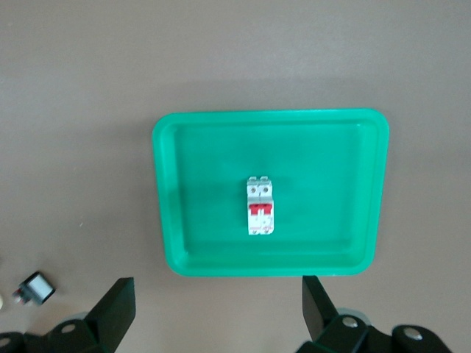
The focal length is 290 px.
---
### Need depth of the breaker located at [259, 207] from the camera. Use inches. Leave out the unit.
15.2

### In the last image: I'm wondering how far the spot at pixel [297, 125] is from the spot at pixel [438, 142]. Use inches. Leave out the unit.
8.4

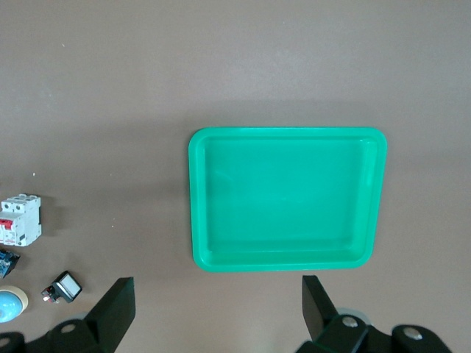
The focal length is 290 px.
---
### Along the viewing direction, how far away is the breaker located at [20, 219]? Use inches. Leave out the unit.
17.8

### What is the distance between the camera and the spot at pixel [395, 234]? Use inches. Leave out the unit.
21.6

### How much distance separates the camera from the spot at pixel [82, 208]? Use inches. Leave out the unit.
20.0

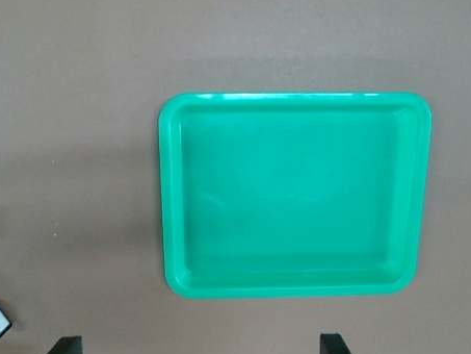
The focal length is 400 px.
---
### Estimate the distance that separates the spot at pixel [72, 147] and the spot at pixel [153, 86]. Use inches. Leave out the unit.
5.1

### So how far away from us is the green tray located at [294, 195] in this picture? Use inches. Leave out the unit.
21.0

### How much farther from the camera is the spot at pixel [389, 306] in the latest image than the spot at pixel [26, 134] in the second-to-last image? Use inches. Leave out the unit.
4.0

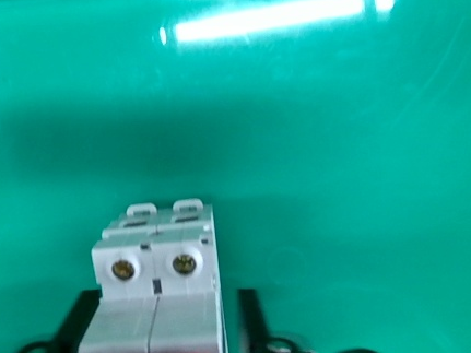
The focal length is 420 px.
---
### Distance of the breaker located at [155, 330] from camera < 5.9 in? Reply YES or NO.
YES

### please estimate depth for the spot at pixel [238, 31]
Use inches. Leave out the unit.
5.9

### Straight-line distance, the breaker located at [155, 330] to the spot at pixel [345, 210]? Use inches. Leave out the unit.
3.6

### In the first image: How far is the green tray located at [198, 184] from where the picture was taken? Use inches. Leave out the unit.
17.8

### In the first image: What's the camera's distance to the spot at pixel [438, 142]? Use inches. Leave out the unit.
16.5

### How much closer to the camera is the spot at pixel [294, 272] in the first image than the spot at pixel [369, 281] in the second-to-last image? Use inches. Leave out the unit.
3.1

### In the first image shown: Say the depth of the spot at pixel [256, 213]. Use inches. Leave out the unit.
15.3

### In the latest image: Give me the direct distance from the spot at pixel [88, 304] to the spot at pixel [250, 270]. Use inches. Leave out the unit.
2.5

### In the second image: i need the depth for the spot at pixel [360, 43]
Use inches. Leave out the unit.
17.9

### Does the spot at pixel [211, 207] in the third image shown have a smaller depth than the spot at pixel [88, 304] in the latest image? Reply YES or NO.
NO

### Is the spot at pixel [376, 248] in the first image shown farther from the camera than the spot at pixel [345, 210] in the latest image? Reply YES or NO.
YES

